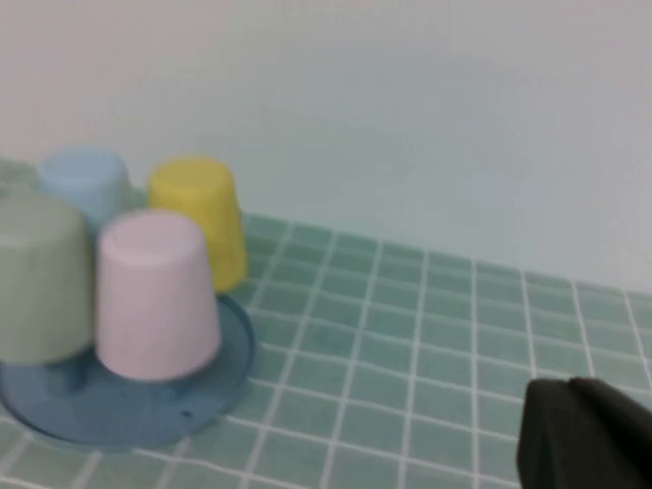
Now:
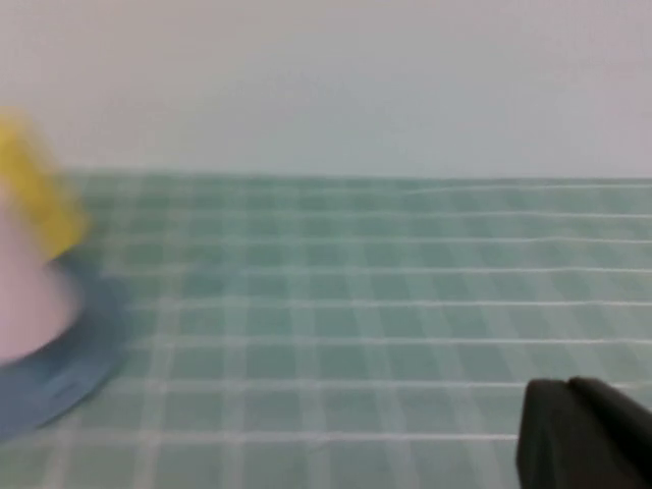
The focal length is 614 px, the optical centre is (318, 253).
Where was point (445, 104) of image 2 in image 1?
[577, 213]
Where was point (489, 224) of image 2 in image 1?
[599, 338]
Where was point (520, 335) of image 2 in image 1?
hidden
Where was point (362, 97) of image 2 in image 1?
[496, 190]
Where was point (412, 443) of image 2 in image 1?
out of view
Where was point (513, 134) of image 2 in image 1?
[640, 255]
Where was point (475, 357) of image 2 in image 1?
hidden
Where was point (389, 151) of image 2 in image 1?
[511, 244]
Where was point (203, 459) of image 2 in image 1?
out of view
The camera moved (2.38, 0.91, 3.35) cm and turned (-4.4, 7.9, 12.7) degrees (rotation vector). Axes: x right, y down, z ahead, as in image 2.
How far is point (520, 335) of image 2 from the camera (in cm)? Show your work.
Same point in image 1: hidden, so can't triangulate
Depth: about 42.8 cm
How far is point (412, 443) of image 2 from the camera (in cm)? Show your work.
Same point in image 1: out of view, so can't triangulate
Depth: about 35.9 cm
